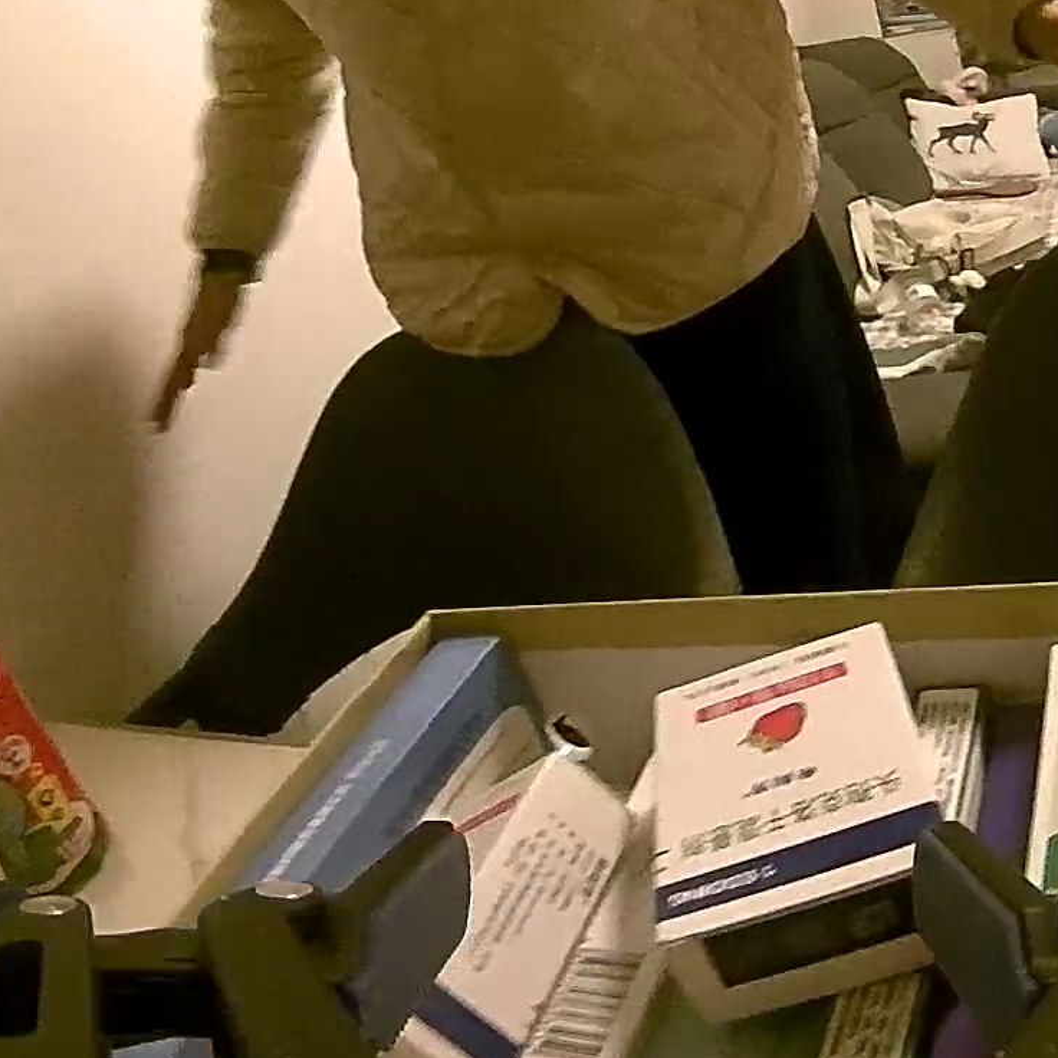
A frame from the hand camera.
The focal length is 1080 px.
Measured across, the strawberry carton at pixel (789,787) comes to 2.4 inches.
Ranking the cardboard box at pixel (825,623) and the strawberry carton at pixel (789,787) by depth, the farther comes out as the cardboard box.
